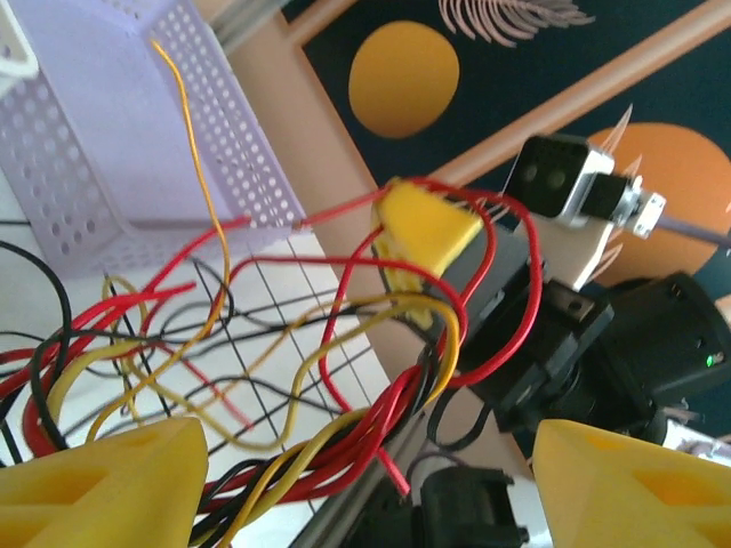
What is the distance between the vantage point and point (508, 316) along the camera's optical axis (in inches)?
8.15

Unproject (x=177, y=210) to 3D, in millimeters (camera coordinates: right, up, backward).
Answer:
(-185, 66, -447)

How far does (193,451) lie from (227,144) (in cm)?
48.7

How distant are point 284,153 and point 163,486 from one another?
760mm

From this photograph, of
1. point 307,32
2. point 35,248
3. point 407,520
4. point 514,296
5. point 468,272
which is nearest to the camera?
point 468,272

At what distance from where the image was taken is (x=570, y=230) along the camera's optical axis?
0.23 metres

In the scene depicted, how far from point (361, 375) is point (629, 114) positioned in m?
0.51

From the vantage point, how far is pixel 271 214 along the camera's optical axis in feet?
1.68

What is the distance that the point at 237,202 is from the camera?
1.722ft

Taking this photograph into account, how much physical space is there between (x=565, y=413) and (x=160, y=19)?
59.1 centimetres

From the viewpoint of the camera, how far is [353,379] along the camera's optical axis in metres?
0.59

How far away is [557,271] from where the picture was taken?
0.747ft

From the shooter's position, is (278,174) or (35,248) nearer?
(35,248)

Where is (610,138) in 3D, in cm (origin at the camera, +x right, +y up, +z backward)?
(34.1, 19.0, -61.8)

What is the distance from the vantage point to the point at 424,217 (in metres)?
0.18

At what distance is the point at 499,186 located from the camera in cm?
67.7

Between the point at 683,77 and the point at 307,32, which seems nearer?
the point at 683,77

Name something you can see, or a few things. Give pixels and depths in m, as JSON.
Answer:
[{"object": "lavender basket", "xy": [80, 137], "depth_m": 0.275}]
